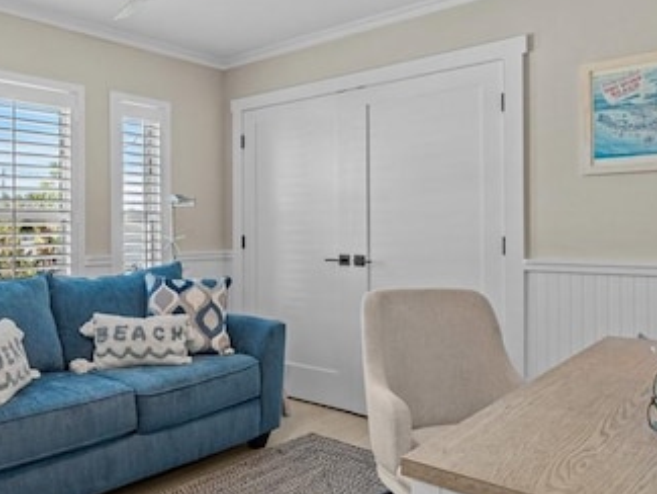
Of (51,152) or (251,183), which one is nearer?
(51,152)

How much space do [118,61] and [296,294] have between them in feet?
6.75

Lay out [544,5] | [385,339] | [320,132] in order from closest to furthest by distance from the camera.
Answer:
[385,339] → [544,5] → [320,132]

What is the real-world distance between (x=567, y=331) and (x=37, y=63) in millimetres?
3363

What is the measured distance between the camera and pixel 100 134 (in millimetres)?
3961

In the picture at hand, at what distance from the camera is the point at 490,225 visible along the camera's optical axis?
12.4 feet

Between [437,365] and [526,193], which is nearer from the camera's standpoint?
[437,365]

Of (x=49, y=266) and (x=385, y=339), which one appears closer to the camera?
(x=385, y=339)

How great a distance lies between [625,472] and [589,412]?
350 mm

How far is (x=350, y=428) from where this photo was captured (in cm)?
397

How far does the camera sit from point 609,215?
3437 mm

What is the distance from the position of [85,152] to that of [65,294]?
1.08m

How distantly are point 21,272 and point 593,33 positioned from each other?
336 centimetres

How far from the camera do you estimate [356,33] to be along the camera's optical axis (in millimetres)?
4216

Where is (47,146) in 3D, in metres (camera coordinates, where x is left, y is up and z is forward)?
(1.73, 0.62, 3.64)

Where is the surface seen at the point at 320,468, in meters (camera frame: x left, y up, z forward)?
(0.06, -1.12, 3.26)

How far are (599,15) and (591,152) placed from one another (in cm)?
69

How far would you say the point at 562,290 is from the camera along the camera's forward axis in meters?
3.57

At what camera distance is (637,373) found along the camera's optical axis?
5.98 ft

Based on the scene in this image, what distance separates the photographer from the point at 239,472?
3142mm

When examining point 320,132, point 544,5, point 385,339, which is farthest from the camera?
point 320,132

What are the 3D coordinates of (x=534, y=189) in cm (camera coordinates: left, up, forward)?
(-108, 31, 365)

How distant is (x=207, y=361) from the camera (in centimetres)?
326
